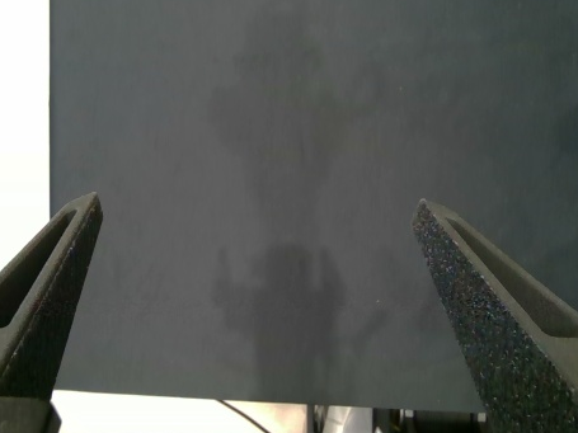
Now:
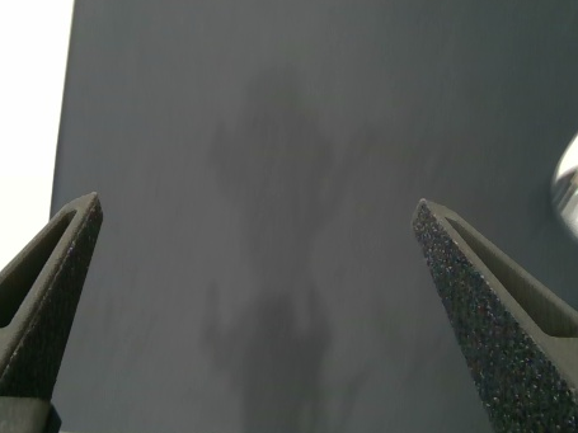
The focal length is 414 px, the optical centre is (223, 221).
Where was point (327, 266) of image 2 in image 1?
[336, 211]
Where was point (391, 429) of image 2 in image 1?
[407, 372]
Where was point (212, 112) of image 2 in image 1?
[207, 53]
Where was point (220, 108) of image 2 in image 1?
[215, 48]
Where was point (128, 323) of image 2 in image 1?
[135, 280]
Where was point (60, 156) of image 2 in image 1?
[51, 113]
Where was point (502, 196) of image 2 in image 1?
[525, 125]
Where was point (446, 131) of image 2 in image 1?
[463, 57]
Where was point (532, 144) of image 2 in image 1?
[561, 64]
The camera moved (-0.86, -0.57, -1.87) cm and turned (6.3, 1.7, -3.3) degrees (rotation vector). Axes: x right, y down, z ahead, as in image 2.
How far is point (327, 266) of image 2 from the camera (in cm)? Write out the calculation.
In image 1: (336, 211)
Lens distortion: small
Corrected for the turn = (336, 211) rotated by (-6.3, -1.7, 3.3) degrees = (322, 263)
Parallax in x = 322 - 327 = -5 px, too small to triangulate
Depth ≈ 44.4 cm
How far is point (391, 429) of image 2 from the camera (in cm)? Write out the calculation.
In image 1: (407, 372)
Lens distortion: small
Corrected for the turn = (407, 372) rotated by (-6.3, -1.7, 3.3) degrees = (390, 434)
Parallax in y = 434 - 429 = 5 px, too small to triangulate
Depth ≈ 41.4 cm
